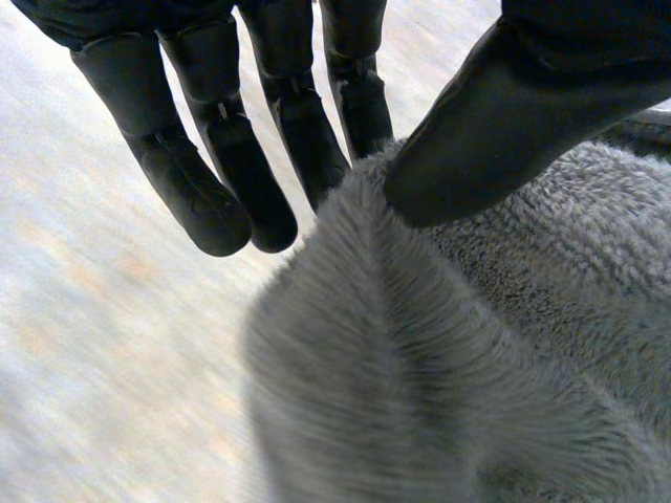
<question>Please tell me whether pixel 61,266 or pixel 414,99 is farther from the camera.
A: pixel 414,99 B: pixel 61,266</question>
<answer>A</answer>
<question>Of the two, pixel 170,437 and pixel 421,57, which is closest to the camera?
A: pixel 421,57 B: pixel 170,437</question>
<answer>B</answer>
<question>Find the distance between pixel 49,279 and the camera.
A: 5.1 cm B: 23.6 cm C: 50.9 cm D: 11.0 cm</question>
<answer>C</answer>
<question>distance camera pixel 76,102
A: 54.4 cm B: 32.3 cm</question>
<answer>A</answer>
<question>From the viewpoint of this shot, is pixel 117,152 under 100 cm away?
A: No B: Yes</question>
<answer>B</answer>
